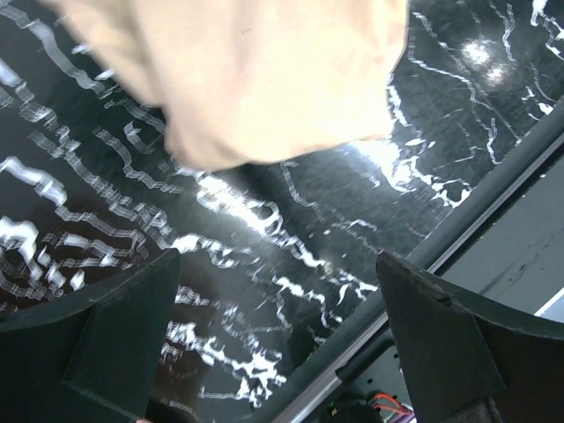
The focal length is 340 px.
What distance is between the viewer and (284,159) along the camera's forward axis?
10.36 inches

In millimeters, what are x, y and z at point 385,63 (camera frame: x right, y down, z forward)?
(74, -110, 248)

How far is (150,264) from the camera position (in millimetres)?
118

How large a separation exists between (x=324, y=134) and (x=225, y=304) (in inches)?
7.25

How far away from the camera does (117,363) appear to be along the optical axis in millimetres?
93

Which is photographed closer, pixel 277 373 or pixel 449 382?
pixel 449 382

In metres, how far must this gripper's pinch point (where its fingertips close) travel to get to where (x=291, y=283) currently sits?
0.187

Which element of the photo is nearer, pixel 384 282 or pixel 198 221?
pixel 384 282

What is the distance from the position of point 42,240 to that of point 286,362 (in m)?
0.258

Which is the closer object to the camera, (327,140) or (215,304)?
(327,140)

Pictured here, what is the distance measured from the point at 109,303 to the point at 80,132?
232mm

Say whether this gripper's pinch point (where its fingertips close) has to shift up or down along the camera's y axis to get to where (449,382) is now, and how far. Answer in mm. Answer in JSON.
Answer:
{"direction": "down", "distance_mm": 24}

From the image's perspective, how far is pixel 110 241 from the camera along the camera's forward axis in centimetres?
29.8

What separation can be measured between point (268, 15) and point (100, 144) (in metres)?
0.163

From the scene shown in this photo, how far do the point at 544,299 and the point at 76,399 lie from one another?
43.8 centimetres

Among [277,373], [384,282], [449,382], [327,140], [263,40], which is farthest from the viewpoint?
[277,373]

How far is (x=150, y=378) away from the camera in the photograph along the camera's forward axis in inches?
4.58

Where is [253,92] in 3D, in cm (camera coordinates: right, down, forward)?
(-2.0, -8.3, 23.3)

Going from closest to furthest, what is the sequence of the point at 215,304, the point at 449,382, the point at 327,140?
the point at 449,382 < the point at 327,140 < the point at 215,304

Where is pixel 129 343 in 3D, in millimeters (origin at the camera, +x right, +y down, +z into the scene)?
(-45, 38, 100)

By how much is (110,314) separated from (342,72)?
0.214 meters

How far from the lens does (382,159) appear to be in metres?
0.302

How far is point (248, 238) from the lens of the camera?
31.1 centimetres

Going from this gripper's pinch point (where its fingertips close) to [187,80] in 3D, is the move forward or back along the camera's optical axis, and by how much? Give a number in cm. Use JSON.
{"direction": "forward", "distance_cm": 7.3}

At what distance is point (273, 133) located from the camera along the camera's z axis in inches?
9.91

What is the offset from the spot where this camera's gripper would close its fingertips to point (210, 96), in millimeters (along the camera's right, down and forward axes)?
(-47, -98, 78)

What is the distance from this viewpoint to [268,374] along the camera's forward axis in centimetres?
36.1
